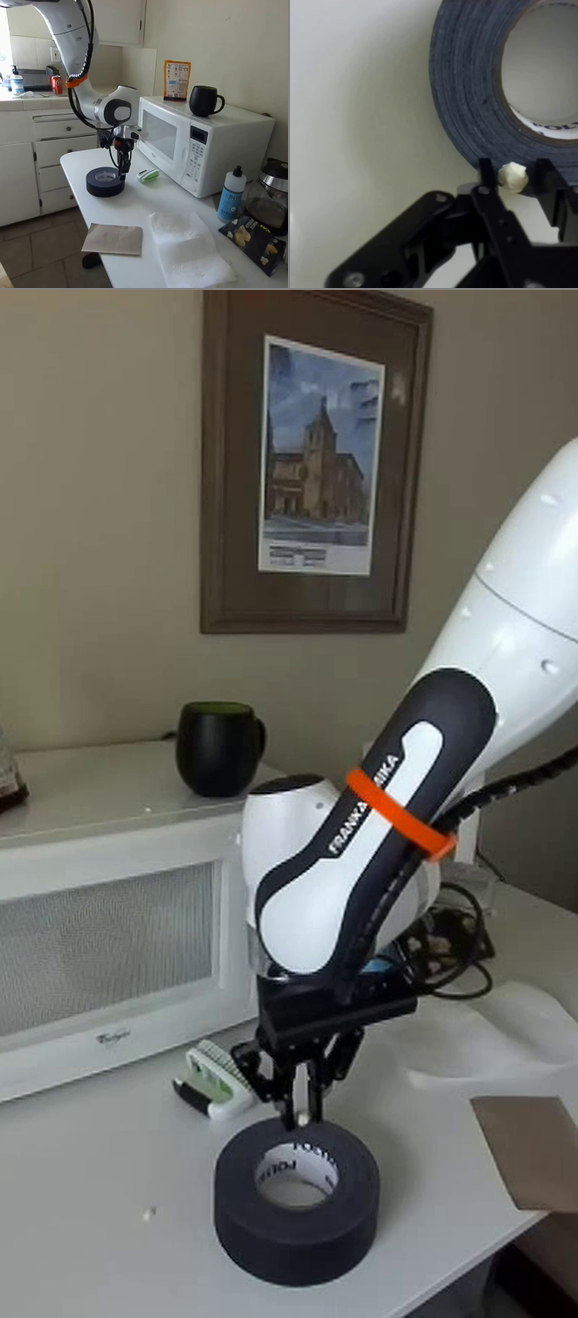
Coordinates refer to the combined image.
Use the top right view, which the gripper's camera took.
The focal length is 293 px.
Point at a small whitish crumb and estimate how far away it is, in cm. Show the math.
Location: (514, 177)
Opposite edges: (498, 170), (527, 183)
Span in the image = √((527 − 498)² + (183 − 170)²) = 32 px
Real span ≈ 1.8 cm
Distance from the camera = focal length × real span ÷ span in the image = 293 × 1.8 ÷ 32 = 16.5 cm
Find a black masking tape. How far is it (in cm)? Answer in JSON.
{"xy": [474, 91], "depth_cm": 16.2}
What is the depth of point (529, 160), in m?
0.172
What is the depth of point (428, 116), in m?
0.216
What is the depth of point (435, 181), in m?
0.232
